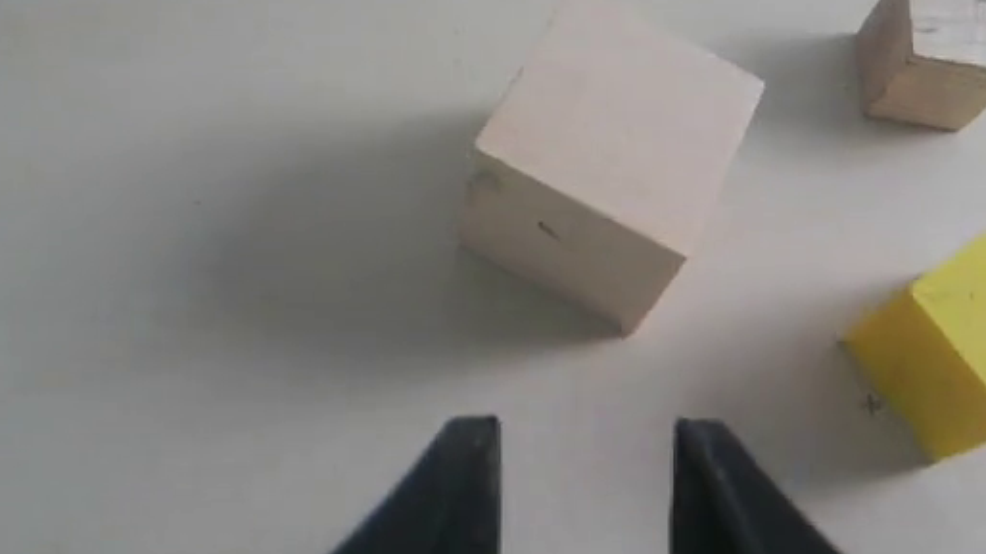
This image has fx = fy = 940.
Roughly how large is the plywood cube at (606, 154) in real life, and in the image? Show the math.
Actual size ≈ 10.7 cm
Edge pixels: (537, 282), (670, 36)
Size in the image = √((670 − 537)² + (282 − 36)²) = 280 px
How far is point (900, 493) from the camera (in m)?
0.371
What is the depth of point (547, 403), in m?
0.359
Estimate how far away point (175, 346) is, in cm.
34.2
